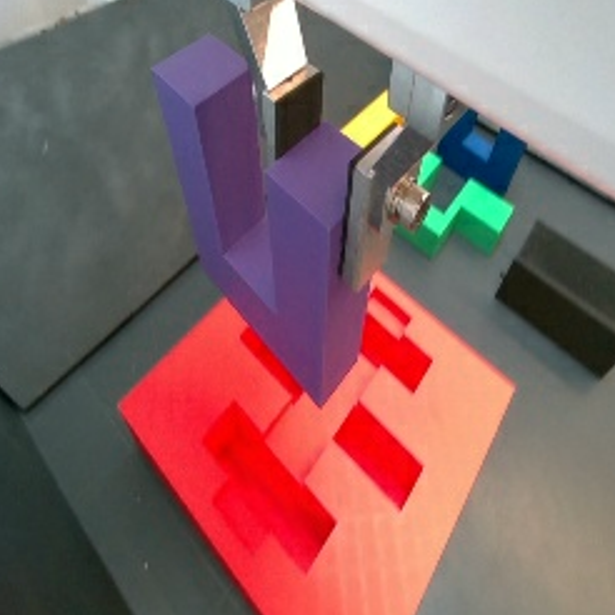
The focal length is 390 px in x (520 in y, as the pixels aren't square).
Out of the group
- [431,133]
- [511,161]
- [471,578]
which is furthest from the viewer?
[511,161]

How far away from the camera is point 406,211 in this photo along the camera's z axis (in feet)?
0.385

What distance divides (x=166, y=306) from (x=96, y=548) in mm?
181

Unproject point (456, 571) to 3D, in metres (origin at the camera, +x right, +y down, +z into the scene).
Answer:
(0.117, 0.156, 0.307)

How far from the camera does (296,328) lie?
0.183 m

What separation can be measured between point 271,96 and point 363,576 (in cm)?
22.7

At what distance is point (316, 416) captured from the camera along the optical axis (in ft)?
1.028

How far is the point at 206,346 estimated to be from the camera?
32.5cm

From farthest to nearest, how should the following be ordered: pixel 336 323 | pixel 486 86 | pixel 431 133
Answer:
pixel 336 323, pixel 431 133, pixel 486 86

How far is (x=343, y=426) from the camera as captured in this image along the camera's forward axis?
1.124ft

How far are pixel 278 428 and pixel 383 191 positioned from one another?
21.7cm

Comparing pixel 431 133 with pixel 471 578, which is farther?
pixel 471 578

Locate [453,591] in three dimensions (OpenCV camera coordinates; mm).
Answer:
(112, 164, 301)

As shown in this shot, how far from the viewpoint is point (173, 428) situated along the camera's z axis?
290 millimetres

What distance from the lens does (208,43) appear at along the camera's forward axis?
175mm

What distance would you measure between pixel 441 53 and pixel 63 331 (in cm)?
38.5

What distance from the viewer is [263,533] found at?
30.2 centimetres

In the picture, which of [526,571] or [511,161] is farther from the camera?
[511,161]

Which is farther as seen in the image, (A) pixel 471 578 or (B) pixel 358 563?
(A) pixel 471 578

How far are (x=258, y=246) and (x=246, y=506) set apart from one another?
6.97 inches

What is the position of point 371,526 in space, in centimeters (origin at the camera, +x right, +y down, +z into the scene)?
(4.4, 11.3, 26.8)

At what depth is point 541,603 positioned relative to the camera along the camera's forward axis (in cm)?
30.1

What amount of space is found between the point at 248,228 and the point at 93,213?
234mm
